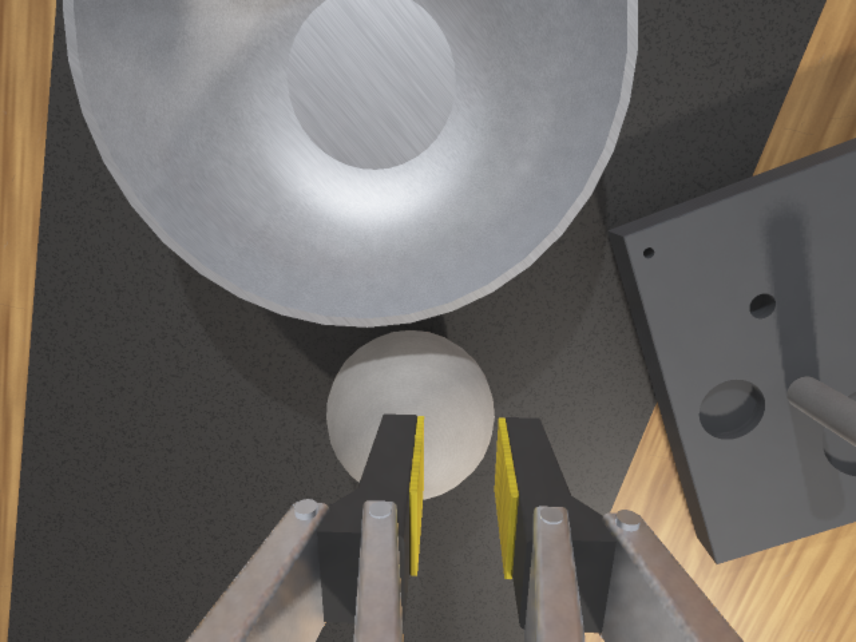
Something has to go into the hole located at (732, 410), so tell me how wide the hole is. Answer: 1.1 inches.
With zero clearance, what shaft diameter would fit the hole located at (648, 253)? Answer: 0.2 inches.
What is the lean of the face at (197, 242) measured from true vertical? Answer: 9°.
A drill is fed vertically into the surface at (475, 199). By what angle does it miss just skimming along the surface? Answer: 43°.
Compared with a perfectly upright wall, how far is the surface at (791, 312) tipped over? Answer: 90°.
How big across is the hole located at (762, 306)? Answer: 0.4 inches.
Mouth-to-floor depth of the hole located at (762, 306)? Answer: 0.4 inches.
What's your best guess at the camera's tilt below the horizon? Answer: 74°.
